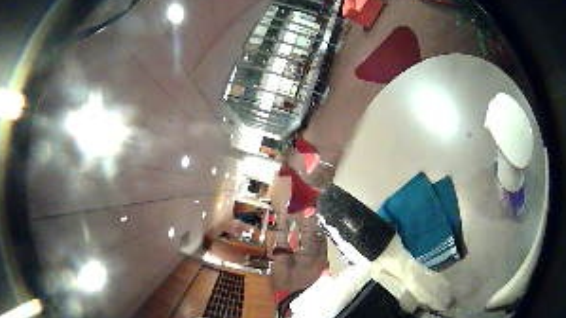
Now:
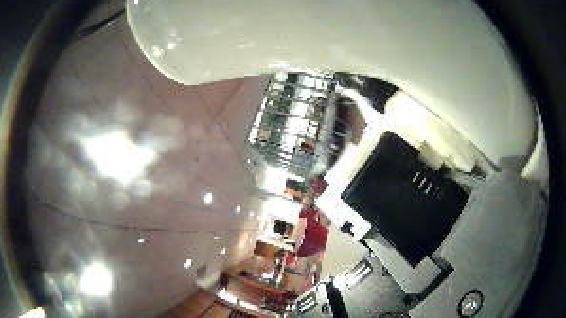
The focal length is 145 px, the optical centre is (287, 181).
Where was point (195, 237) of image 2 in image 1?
[175, 204]
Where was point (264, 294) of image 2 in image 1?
[246, 252]
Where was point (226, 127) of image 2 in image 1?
[200, 84]
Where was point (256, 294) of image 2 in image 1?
[239, 253]
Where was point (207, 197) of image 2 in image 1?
[184, 162]
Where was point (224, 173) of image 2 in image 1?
[198, 133]
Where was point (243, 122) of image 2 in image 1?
[217, 77]
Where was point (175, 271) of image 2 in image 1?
[160, 244]
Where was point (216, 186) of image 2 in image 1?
[192, 149]
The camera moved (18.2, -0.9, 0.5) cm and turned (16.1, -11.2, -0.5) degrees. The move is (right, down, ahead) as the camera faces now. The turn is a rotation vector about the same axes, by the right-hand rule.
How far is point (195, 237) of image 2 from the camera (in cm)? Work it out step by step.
In image 1: (175, 204)
Lens distortion: too large to triangulate
Estimated depth: about 309.3 cm
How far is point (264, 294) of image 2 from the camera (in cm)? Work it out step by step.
In image 1: (246, 252)
Lens distortion: too large to triangulate
Estimated depth: about 415.7 cm
